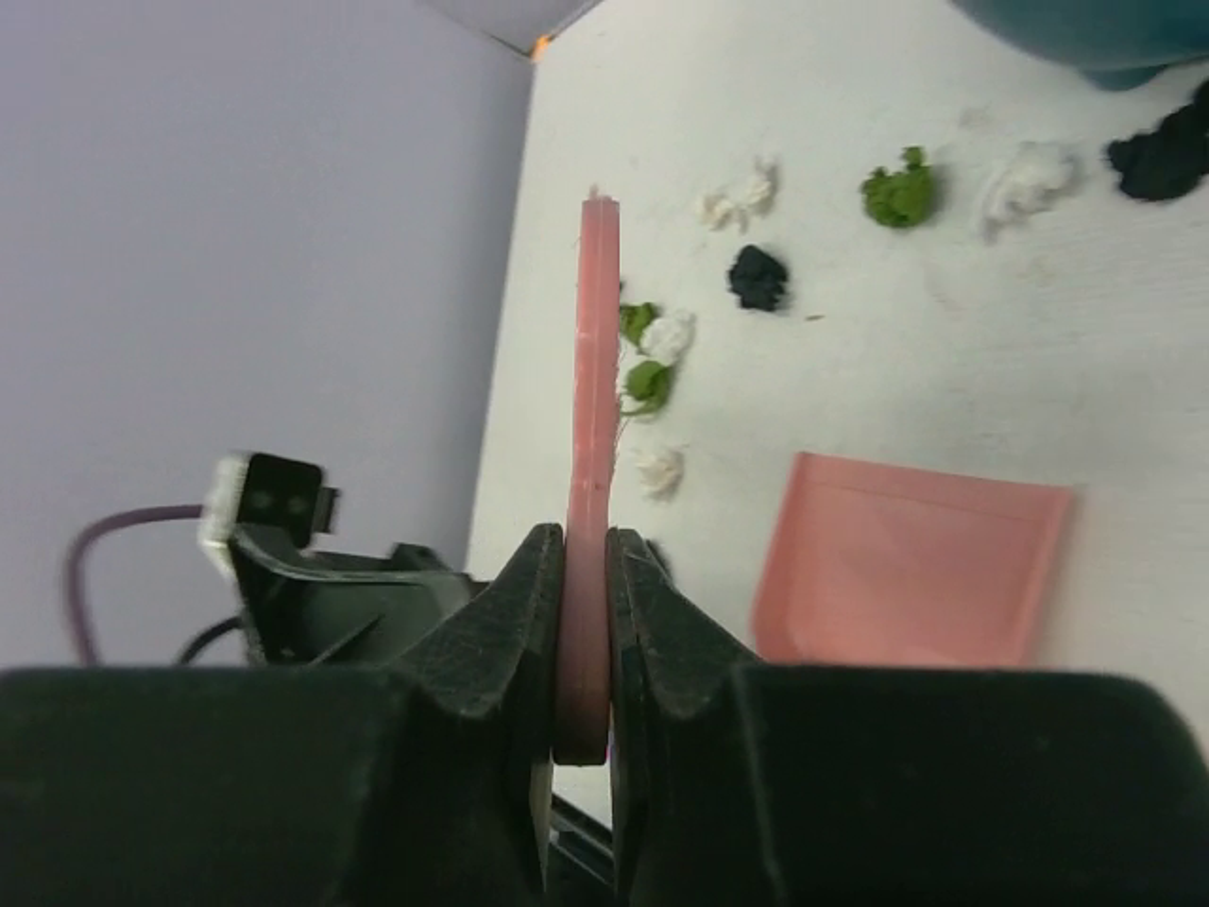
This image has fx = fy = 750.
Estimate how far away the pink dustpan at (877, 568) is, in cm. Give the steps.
Actual size: about 14.0 cm
Edge pixels: (770, 554), (1044, 591)
Apparent size = sqrt((1044 - 770)^2 + (591 - 554)^2) = 276 px
Distance from the camera = focal length * actual size / apparent size = 750 * 14.0 / 276 = 38.0 cm
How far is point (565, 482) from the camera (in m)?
0.62
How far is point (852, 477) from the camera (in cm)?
40.1
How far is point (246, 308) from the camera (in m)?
0.65
